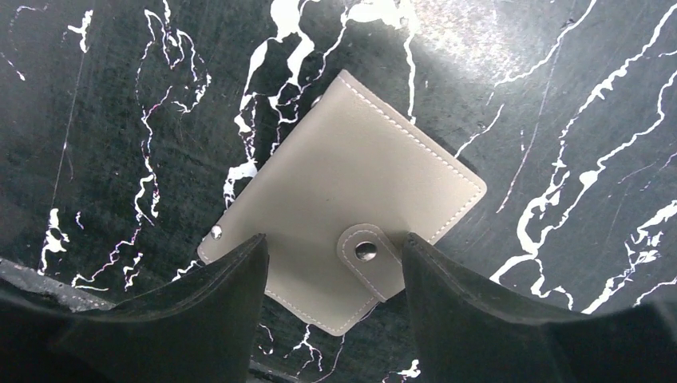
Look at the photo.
Find the depth of the spot at pixel (42, 63).
The spot at pixel (42, 63) sits about 5.5 in away.
How far apart are the card holder @ (343, 192) and the spot at pixel (40, 217) in real space, point to point?
~6.0 in
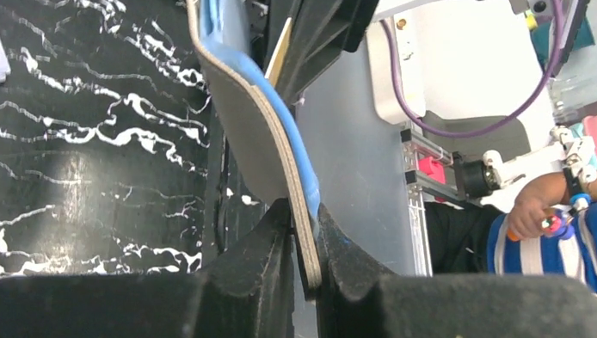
Find the depth of the spot at pixel (114, 24).
The spot at pixel (114, 24) sits about 16.6 in away.
How far apart are the spot at pixel (482, 57) and the spot at pixel (0, 197) in real space, point to point?
~100.4 in
